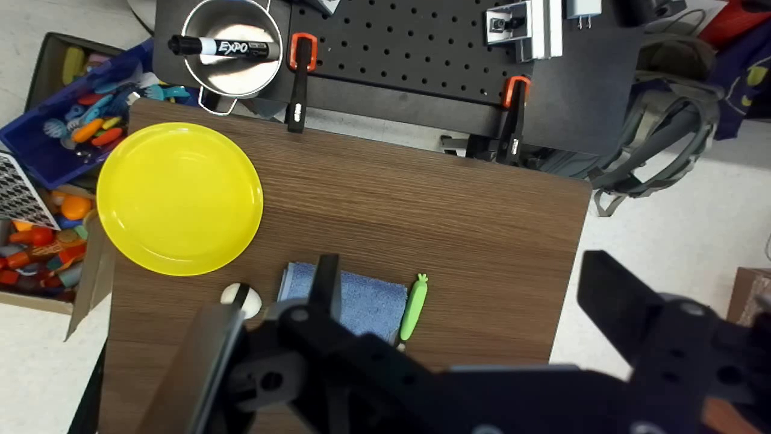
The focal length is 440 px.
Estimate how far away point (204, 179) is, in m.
0.55
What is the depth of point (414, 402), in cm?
7.7
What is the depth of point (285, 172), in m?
0.57
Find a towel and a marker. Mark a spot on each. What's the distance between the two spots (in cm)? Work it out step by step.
Towel: at (373, 299), depth ≈ 58.6 cm
Marker: at (185, 46), depth ≈ 47.3 cm
Offset across the image ≈ 35.2 cm
Depth offset = 58.6 - 47.3 = 11.3 cm
Straight-line distance = √(offset across the image² + depth offset²) = √(35.2² + 11.3²) = 37.0 cm
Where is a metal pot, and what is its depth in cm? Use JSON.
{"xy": [223, 18], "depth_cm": 52.2}
